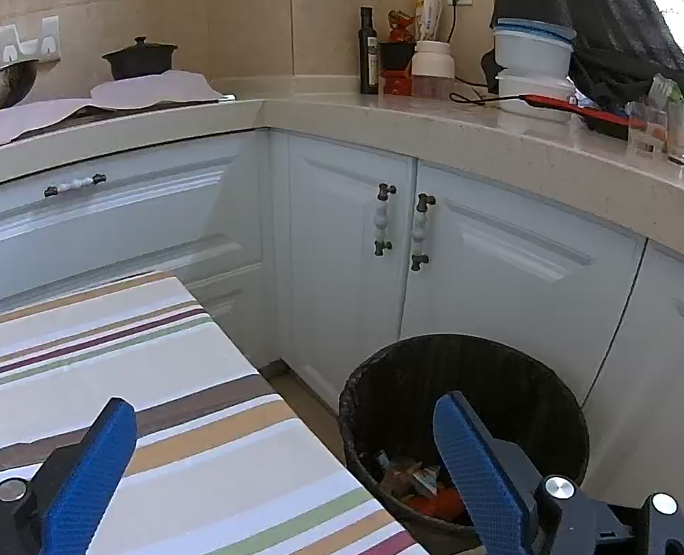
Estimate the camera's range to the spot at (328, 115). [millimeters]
About 666 mm.
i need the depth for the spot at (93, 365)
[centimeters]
About 32.7 cm.
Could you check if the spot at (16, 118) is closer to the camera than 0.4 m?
No.
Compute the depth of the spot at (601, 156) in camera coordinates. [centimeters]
About 36.2 cm.
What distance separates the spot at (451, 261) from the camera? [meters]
About 0.593 m.
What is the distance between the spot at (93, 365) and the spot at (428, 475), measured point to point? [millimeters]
About 385 mm.
